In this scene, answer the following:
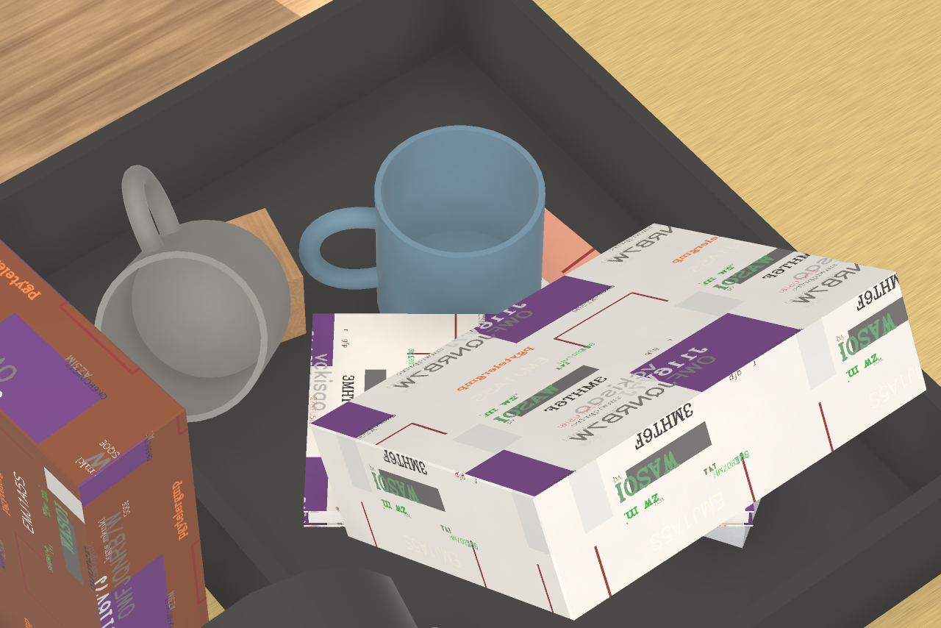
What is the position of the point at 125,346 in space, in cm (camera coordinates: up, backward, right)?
(-1.5, -143.4, -15.8)

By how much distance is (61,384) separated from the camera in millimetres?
1235

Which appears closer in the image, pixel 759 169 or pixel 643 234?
pixel 643 234

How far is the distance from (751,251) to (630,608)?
17.5 cm

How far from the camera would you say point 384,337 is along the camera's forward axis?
4.780 ft

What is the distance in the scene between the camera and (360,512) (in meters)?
1.34

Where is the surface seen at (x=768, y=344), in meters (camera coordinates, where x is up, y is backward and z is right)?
(-0.012, -1.283, 0.122)

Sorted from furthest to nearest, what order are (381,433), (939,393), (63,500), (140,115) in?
(140,115) → (939,393) → (381,433) → (63,500)

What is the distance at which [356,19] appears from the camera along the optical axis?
1557mm

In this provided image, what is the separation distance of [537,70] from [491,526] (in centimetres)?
37.3

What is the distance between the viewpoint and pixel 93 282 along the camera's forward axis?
1533 millimetres

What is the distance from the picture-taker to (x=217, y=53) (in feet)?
7.98

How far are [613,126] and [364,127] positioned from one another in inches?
5.54

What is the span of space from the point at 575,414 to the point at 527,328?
0.340 ft

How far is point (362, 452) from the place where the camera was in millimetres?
1316

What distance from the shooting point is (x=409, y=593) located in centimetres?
142.7

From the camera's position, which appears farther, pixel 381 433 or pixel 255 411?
pixel 255 411
